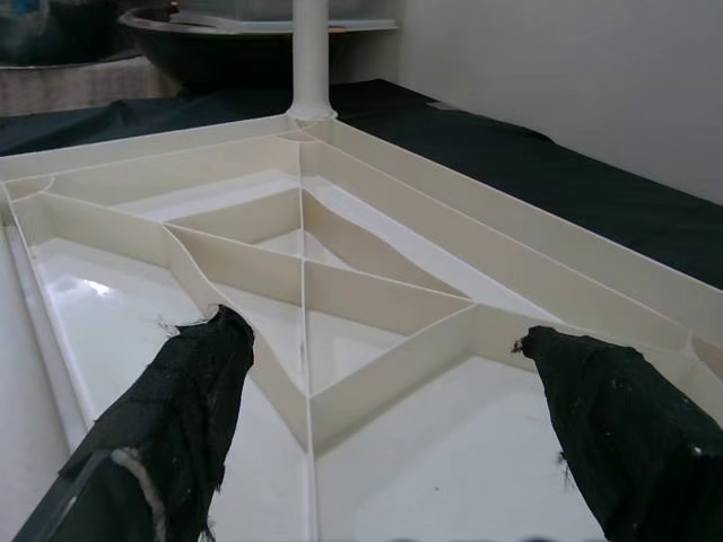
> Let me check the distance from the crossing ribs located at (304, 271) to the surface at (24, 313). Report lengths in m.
Roughly 0.136 meters
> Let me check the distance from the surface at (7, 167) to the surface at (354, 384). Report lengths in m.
Roughly 0.278 meters
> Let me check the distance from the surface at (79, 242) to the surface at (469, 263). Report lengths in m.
Roughly 0.255 meters
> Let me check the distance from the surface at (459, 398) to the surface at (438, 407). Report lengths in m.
Roughly 0.012 meters
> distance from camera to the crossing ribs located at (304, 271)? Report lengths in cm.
Roughly 25.6 centimeters
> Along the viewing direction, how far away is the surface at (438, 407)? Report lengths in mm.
Roughly 206 millimeters
